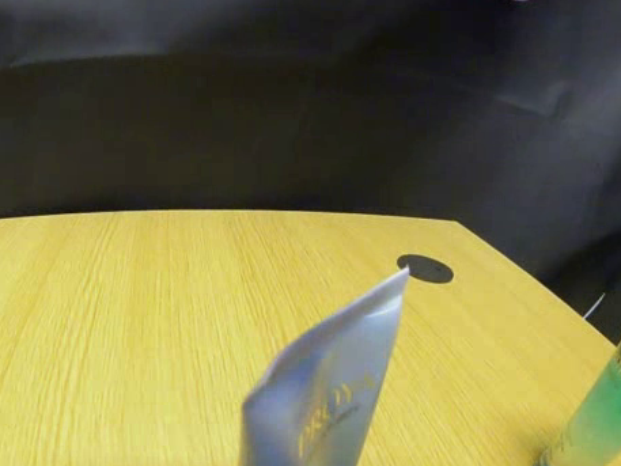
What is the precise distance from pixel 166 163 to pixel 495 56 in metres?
0.39

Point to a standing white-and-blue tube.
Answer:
(306, 435)

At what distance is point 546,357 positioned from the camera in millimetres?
264

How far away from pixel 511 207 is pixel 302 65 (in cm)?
33.7

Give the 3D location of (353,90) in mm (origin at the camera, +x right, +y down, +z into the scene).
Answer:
(44, -169, 425)

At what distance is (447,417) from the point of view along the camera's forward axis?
196 millimetres

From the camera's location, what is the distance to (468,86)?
453mm

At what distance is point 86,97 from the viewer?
0.35 meters

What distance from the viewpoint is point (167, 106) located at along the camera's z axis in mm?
381

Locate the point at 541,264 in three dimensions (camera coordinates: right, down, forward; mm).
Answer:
(337, 34, 575)

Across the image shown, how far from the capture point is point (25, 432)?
14.4 centimetres

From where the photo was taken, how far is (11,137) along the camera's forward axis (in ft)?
1.12

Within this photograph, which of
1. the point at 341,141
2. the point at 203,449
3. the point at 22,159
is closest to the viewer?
the point at 203,449

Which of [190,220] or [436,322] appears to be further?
[190,220]

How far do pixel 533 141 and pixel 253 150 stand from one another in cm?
35.4

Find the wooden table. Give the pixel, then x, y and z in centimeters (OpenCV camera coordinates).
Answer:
[82, 353], at (-12.5, 6.8, 20.4)

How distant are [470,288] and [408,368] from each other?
145 mm

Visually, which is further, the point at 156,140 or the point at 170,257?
the point at 156,140

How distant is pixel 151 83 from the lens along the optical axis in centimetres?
36.6
